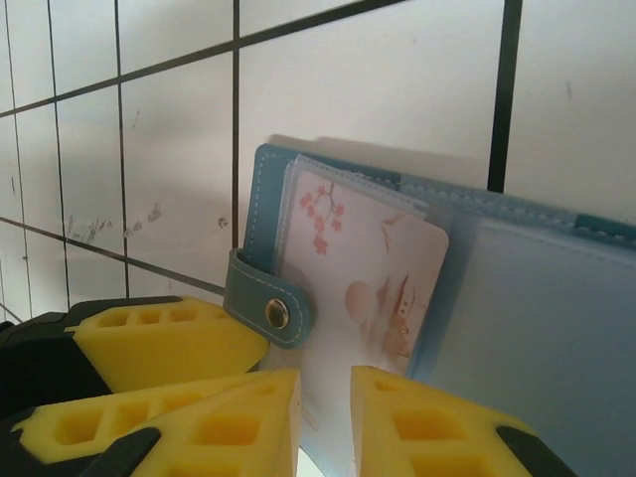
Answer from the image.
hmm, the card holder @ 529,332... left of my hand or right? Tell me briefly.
Right.
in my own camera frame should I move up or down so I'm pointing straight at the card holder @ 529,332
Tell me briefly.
Looks like up.
